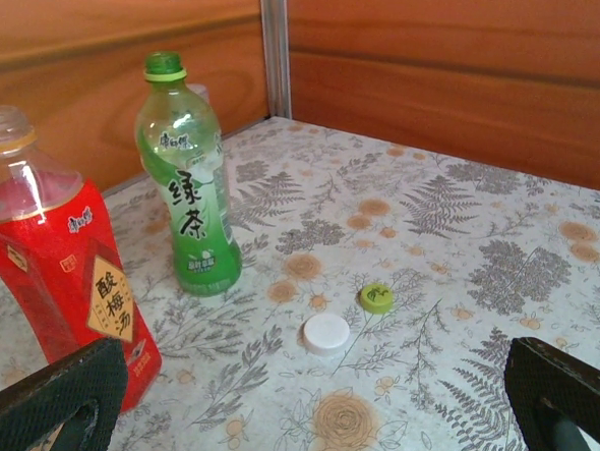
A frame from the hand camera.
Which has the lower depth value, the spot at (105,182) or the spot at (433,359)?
The spot at (433,359)
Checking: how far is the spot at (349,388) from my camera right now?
30.5 centimetres
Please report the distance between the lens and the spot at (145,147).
30.3 centimetres
